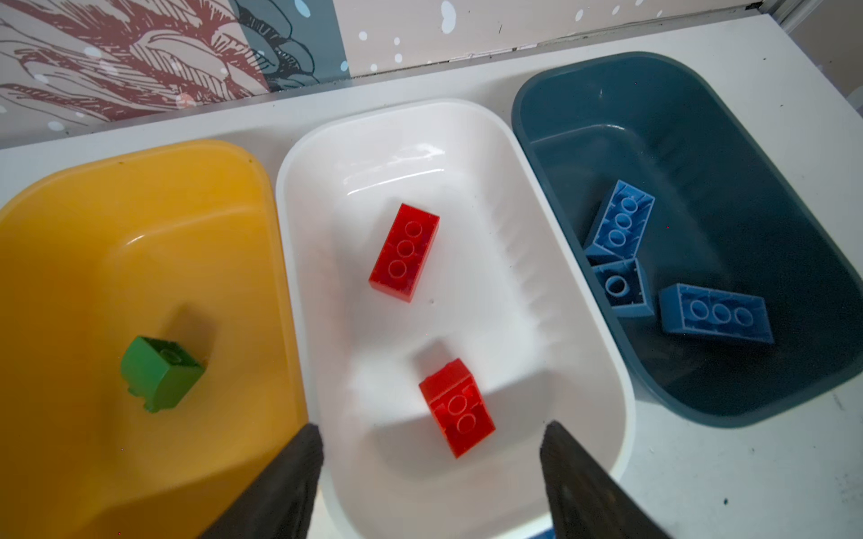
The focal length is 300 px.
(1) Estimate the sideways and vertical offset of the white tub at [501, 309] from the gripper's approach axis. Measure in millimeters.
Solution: right: 58, down: 47
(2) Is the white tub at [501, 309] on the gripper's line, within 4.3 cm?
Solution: No.
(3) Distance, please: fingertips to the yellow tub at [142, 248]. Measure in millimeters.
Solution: 274
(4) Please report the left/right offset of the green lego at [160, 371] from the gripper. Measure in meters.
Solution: left: 0.160
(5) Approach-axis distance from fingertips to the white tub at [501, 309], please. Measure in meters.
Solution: 0.132
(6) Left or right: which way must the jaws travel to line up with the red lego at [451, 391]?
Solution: right
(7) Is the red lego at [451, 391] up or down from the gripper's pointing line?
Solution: down
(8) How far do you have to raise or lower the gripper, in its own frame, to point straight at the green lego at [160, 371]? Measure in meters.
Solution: down: 0.048
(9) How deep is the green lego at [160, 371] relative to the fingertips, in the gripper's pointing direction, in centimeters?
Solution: 7.6
